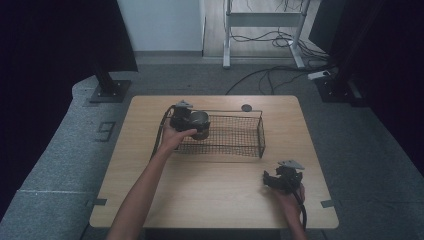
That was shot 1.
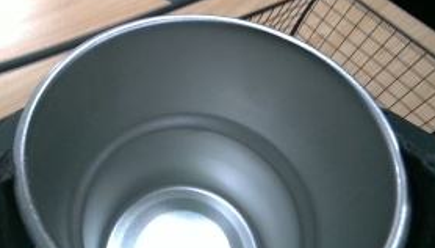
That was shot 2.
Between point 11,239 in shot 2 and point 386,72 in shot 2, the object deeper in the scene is point 386,72 in shot 2.
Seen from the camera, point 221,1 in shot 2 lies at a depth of 364 mm.
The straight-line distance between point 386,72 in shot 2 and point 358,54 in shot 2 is 34 mm.
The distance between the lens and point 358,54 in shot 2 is 378 mm.
